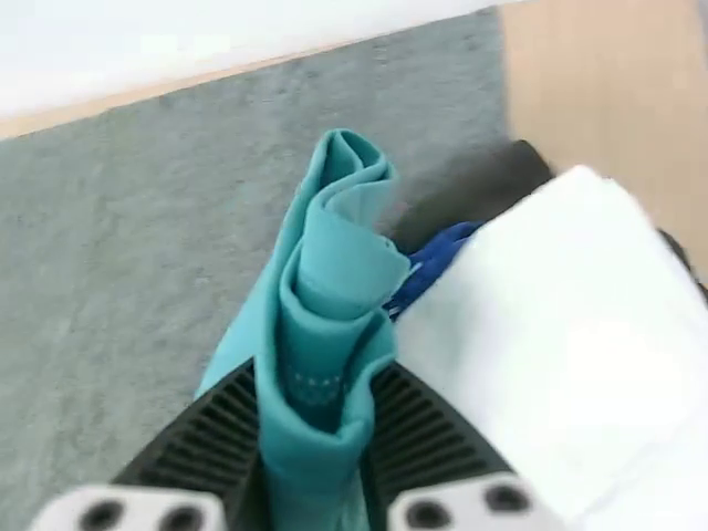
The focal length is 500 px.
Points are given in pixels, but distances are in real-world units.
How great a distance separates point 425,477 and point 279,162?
27.7 cm

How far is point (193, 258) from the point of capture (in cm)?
34.2

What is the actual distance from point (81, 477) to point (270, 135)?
0.260 metres

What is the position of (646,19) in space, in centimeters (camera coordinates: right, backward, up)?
(16.5, -27.6, 13.2)

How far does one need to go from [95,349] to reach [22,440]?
0.088 metres

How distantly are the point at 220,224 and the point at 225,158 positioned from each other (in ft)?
0.156

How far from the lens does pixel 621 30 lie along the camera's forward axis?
11.02 inches

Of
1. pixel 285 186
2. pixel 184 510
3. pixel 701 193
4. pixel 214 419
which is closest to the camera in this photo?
pixel 184 510

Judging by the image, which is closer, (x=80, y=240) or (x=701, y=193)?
(x=701, y=193)

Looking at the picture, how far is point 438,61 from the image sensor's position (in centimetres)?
30.9

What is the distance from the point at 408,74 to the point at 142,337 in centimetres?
24.6

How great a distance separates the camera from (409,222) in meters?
0.293

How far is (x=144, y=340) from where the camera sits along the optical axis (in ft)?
1.116

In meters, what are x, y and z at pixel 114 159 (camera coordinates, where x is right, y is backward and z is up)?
(-0.180, -0.390, 0.076)

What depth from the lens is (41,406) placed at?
361 mm

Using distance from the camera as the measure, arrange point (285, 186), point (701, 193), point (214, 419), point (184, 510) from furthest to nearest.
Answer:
point (285, 186) → point (701, 193) → point (214, 419) → point (184, 510)

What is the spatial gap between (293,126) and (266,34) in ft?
0.248

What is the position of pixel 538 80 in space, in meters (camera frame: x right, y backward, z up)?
(0.109, -0.289, 0.102)

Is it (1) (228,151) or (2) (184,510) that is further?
(1) (228,151)

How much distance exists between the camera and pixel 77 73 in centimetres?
39.8

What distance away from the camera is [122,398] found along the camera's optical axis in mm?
335

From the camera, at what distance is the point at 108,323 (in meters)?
0.355

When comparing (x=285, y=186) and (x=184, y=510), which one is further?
(x=285, y=186)
